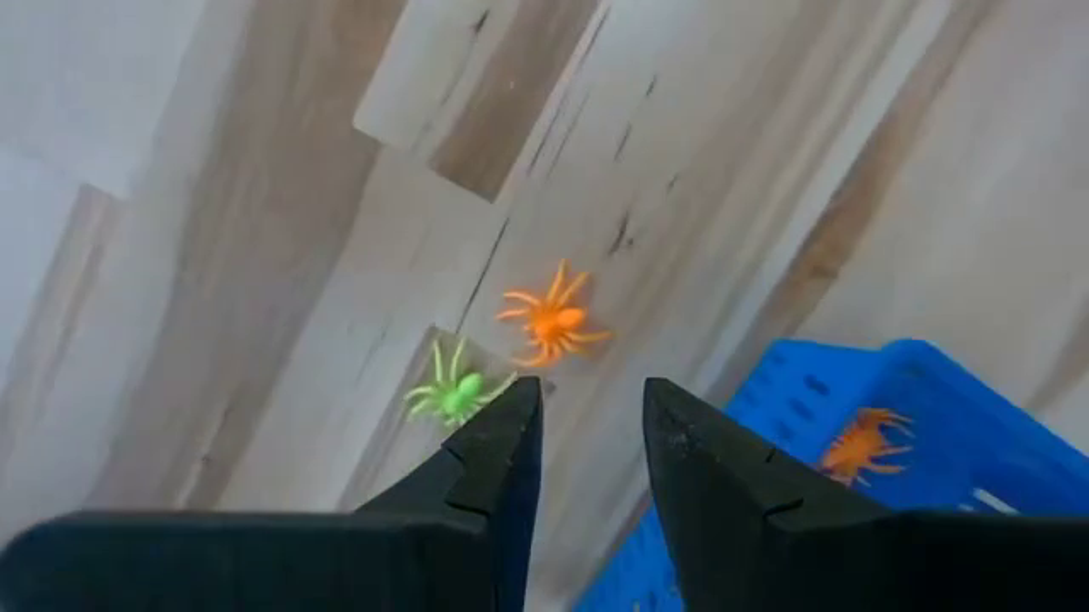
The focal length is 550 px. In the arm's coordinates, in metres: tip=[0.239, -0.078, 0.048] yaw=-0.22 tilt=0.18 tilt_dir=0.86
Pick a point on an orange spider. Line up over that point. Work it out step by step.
Orange spider: pixel (548, 318)
Where the gripper would land: (566, 336)
Offset right in the image ~ -0.005 m
Offset up in the image ~ 0.005 m
Image right, in the arm's axes = (cos(yaw), sin(yaw)) = (cos(-0.22), sin(-0.22)) = (0.976, -0.218)
Image up, in the arm's axes = (-sin(yaw), cos(yaw)) = (0.218, 0.976)
Move = offset right * image right + offset up * image up = -0.005 * (0.976, -0.218) + 0.005 * (0.218, 0.976) = (-0.004, 0.006) m
New position = tip + move = (0.239, -0.078) + (-0.004, 0.006) = (0.235, -0.072) m
Distance to move = sqrt((-0.004)**2 + 0.006**2) = 0.007 m
Lined up already (within 0.02 m)? 0.007 < 0.02, so yes
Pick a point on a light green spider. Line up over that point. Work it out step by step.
Light green spider: pixel (446, 395)
Where the gripper would land: (566, 336)
Offset right in the image ~ -0.037 m
Offset up in the image ~ -0.018 m
Image right, in the arm's axes = (cos(yaw), sin(yaw)) = (cos(-0.22), sin(-0.22)) = (0.976, -0.218)
Image up, in the arm's axes = (-sin(yaw), cos(yaw)) = (0.218, 0.976)
Move = offset right * image right + offset up * image up = -0.037 * (0.976, -0.218) + (-0.018) * (0.218, 0.976) = (-0.040, -0.010) m
New position = tip + move = (0.239, -0.078) + (-0.040, -0.010) = (0.199, -0.088) m
Distance to move = sqrt((-0.040)**2 + (-0.010)**2) = 0.041 m
Lined up already (within 0.02 m)? 0.041 >= 0.02, so no
